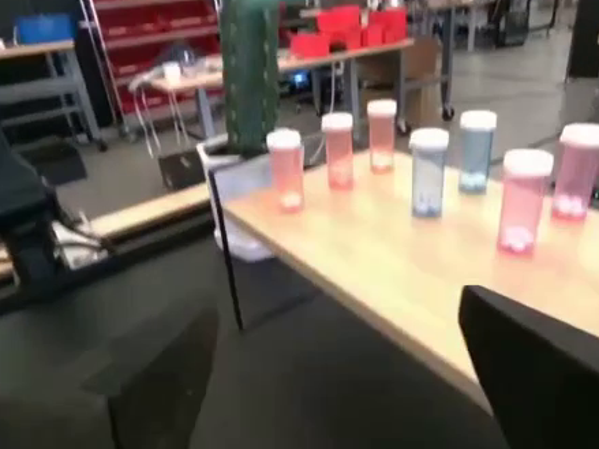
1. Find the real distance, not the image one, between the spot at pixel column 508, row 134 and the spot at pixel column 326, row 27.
About 156.5 cm.
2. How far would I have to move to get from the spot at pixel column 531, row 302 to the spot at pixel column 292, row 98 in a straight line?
They're about 454.6 cm apart.
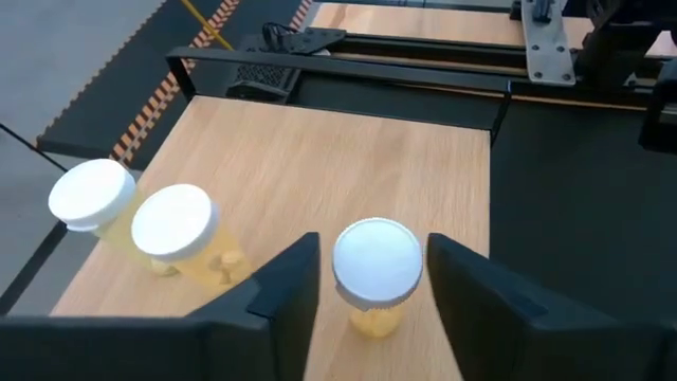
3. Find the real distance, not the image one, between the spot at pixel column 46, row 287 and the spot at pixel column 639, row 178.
About 164.2 cm.
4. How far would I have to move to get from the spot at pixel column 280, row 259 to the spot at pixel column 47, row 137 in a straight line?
They're about 209.4 cm apart.
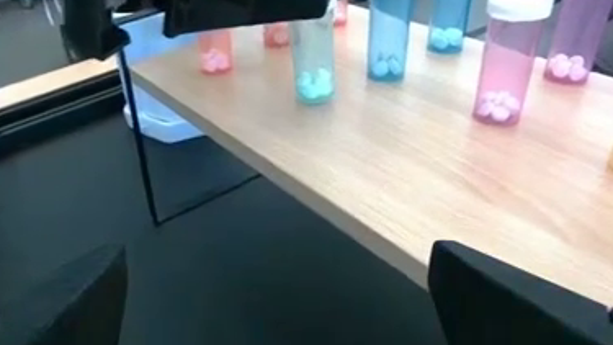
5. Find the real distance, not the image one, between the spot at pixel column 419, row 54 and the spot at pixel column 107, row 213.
About 29.4 cm.
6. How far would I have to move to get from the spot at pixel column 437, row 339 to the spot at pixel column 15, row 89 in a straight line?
They're about 60.8 cm apart.
